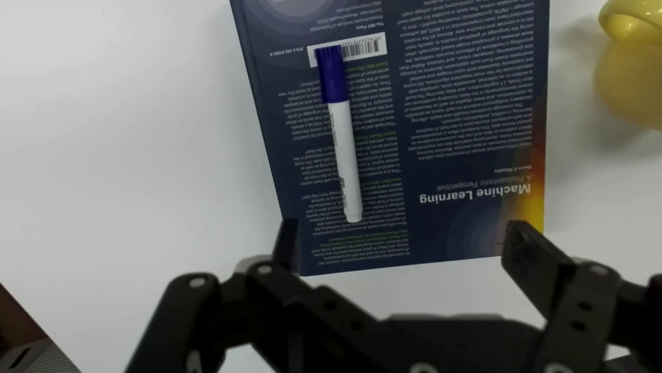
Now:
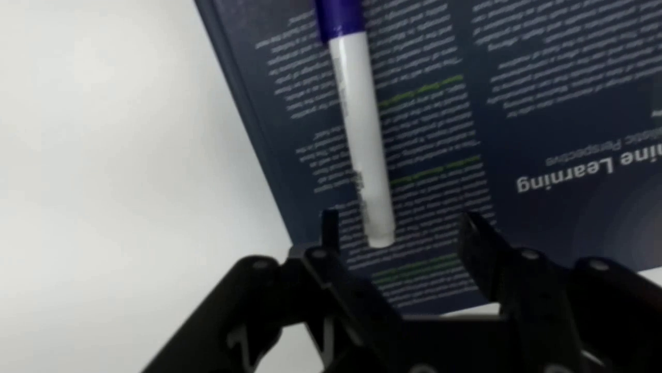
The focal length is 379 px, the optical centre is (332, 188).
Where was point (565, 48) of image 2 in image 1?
[452, 128]
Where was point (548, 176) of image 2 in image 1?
[437, 196]
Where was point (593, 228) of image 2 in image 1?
[459, 229]
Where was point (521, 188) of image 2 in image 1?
[422, 200]
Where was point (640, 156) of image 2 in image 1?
[487, 192]
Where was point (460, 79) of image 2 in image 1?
[394, 134]
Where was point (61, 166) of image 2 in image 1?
[123, 139]
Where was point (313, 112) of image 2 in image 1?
[307, 137]
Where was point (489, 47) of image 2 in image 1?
[412, 120]
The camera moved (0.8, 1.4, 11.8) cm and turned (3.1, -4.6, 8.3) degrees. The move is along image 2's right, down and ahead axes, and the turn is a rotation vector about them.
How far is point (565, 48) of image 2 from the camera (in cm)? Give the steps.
Same point in image 1: (452, 128)
Lens distortion: small
With the camera's turn undone = (452, 128) rotated by (-3.1, 4.6, -8.3) degrees = (476, 128)
Disparity in x = 476 - 565 = -89 px
Pixels from centre = 476 - 332 = 144 px
Depth = (focal length · move right - pixels from centre · move ahead) / disparity = (379 · 0.8 - 144 · 11.8) / (-89) = (303.2 - 1699.2) / (-89) = -1396 / (-89) = 15.7 cm
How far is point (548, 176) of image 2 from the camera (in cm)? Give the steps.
Same point in image 1: (437, 196)
Lens distortion: small
With the camera's turn undone = (437, 196) rotated by (-3.1, 4.6, -8.3) degrees = (472, 199)
Disparity in x = 472 - 548 = -76 px
Pixels from centre = 472 - 332 = 140 px
Depth = (focal length · move right - pixels from centre · move ahead) / disparity = (379 · 0.8 - 140 · 11.8) / (-76) = (303.2 - 1652) / (-76) = -1348.8 / (-76) = 17.7 cm
